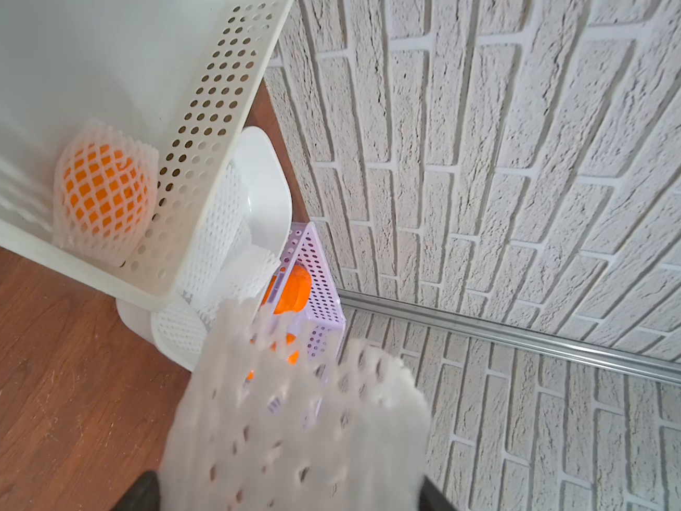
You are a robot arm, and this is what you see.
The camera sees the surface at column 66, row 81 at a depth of 23.8 centimetres.
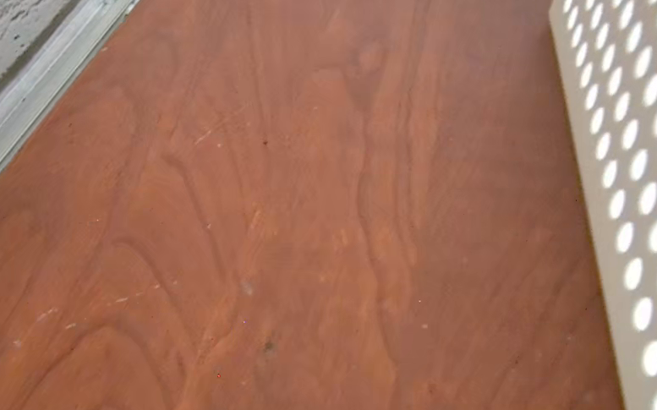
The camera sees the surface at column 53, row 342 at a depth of 18.5 centimetres.
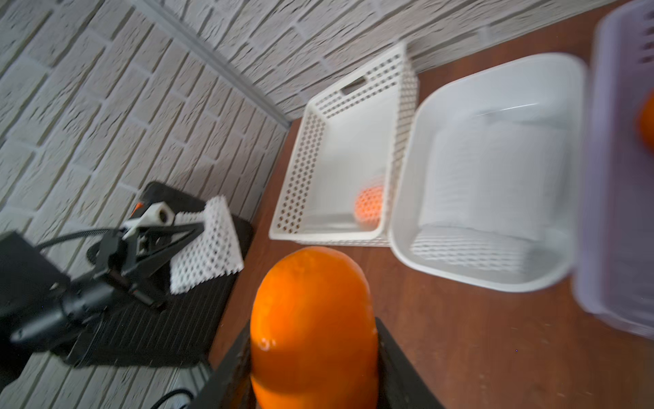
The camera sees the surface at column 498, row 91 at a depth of 29.3 centimetres.
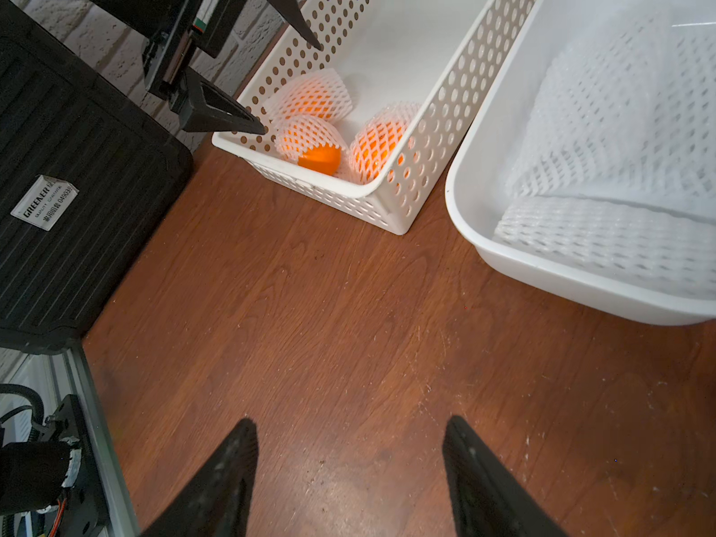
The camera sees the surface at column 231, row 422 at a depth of 28.5 centimetres.
